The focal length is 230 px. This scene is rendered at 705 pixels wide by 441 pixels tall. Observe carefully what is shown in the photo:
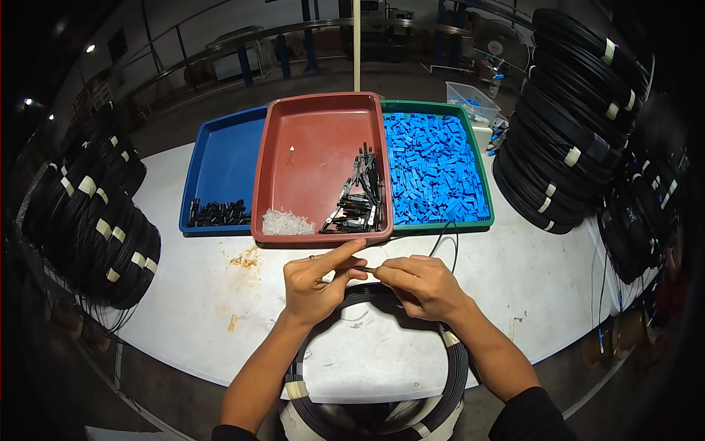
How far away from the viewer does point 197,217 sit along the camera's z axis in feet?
1.486

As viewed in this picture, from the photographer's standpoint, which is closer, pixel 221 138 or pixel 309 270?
pixel 309 270

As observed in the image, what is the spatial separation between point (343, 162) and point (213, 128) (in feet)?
1.337

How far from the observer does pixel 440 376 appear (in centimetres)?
26.9

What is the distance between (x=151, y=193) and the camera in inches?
21.36

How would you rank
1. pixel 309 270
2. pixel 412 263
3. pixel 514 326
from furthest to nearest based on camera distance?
pixel 514 326 → pixel 412 263 → pixel 309 270

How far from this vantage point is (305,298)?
0.242m

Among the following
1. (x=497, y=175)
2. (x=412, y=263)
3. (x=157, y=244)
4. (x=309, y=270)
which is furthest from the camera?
(x=497, y=175)

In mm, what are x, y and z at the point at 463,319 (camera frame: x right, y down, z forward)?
(151, 129, 254)

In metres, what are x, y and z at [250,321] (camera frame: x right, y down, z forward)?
(-0.173, 0.171, 0.336)

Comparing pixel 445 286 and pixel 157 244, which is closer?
pixel 445 286

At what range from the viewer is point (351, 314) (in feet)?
1.138

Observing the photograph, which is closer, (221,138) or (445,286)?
(445,286)

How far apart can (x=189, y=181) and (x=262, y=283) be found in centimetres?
33.8

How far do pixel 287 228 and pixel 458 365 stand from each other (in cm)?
38.0

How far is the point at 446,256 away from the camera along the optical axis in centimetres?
39.8

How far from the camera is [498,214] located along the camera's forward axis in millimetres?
448

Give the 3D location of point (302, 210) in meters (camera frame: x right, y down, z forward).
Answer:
(-0.097, -0.024, 0.454)

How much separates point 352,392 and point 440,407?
0.130 meters

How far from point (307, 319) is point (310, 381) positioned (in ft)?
0.410

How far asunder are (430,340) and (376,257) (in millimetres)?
178

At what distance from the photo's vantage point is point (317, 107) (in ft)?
1.684

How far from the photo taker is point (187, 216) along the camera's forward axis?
1.469ft
